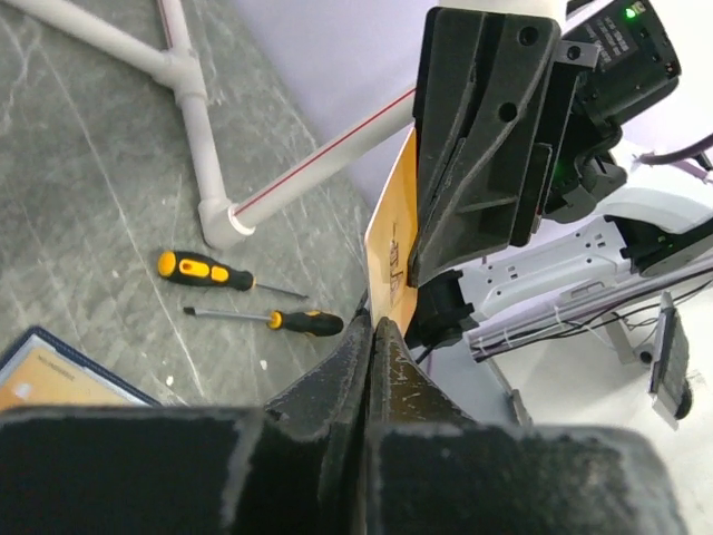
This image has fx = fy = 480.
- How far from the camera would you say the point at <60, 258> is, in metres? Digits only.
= 0.367
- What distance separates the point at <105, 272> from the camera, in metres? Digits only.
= 0.390
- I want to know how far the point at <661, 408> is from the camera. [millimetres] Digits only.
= 757
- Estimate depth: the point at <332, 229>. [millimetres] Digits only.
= 712
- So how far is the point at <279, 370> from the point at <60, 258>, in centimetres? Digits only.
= 22.0
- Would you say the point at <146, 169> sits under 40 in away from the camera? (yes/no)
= yes
